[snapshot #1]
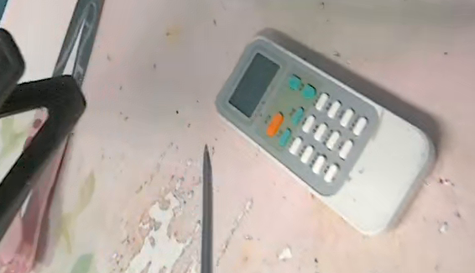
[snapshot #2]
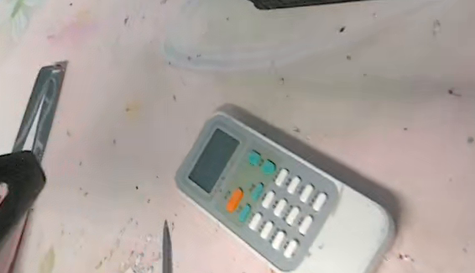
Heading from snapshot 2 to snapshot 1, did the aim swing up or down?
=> down
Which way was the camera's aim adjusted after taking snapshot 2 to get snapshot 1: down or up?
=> down
